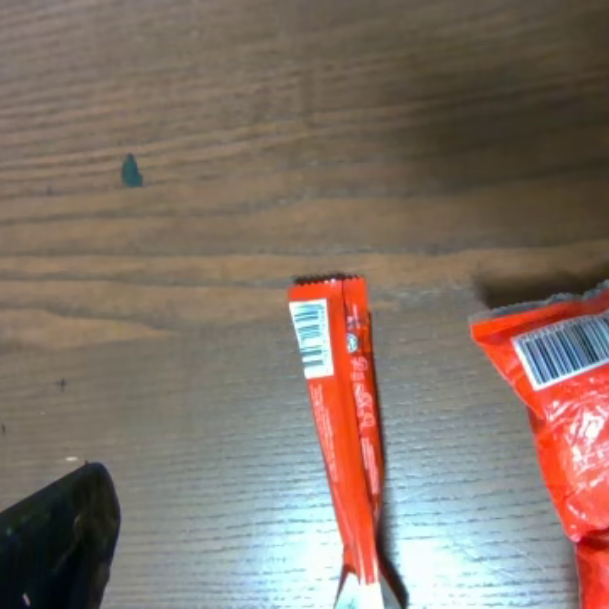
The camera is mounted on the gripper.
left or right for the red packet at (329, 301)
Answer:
Left
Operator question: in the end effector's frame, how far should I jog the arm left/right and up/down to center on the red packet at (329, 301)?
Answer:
2.2 centimetres to the left / 2.6 centimetres down
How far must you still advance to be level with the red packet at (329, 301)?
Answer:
14.2 centimetres
